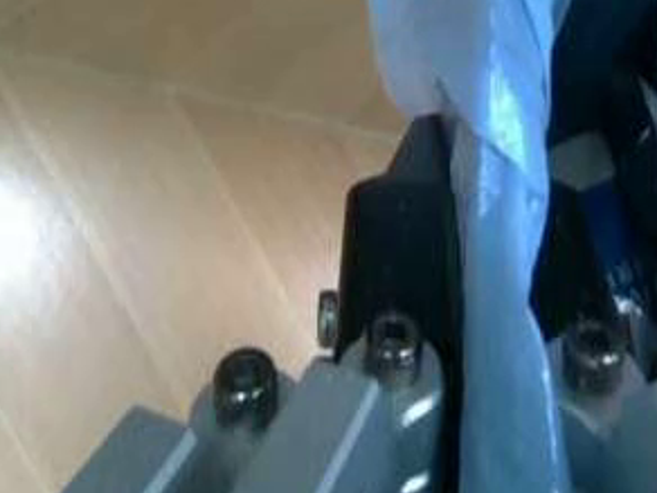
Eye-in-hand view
The distance between the lens and the spot at pixel (59, 223) is 824 millimetres.
Between the spot at pixel (70, 246) and the spot at pixel (331, 68), the distance is 327 millimetres.
Measured in 3D, the distance from the spot at pixel (64, 192) to the spot at pixel (59, 223) is 26 millimetres.
